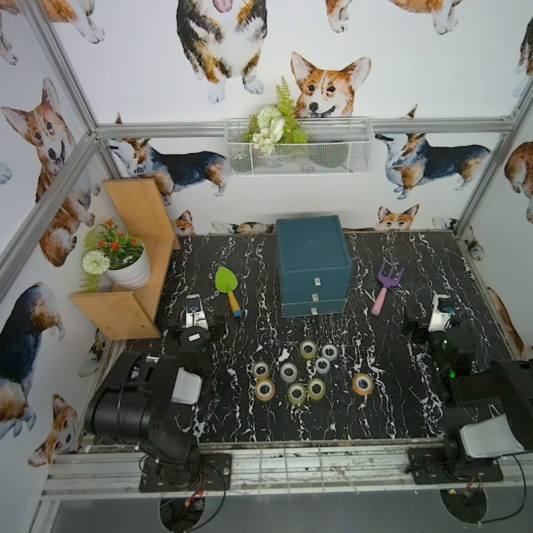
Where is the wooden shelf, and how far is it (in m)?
(149, 215), 1.073 m
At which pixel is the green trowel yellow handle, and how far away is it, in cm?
(225, 281), 110.0 cm
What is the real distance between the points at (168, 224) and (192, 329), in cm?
50.3
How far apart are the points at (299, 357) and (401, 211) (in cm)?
66.0
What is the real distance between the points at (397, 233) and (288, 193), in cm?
44.5
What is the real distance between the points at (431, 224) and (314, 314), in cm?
62.6
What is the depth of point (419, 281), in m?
1.10
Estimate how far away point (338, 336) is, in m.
0.97
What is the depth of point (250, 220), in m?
1.23
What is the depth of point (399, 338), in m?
0.97
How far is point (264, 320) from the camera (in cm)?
100.7
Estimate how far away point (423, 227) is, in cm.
128.5
